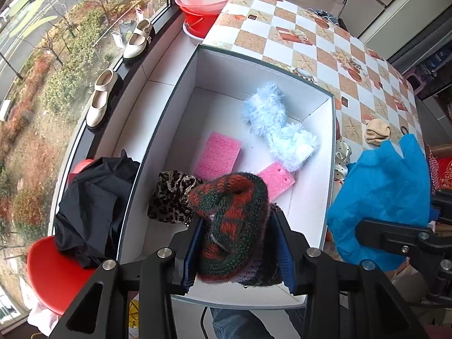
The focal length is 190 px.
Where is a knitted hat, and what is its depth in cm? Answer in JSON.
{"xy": [238, 251], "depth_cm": 7.6}
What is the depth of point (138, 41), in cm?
63.5
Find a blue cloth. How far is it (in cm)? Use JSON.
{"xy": [386, 186], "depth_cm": 8.7}
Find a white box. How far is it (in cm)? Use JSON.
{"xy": [211, 90], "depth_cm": 30.2}
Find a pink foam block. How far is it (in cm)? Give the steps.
Pixel: (218, 158)
Edge pixels: (202, 152), (233, 165)
Size in the image = sqrt((233 - 202)^2 + (165 - 152)^2) = 34 px
True size: about 4.5 cm
Distance = focal length * true size / size in the image = 190 * 4.5 / 34 = 25.1 cm
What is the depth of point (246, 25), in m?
0.361
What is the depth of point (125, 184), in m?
0.397
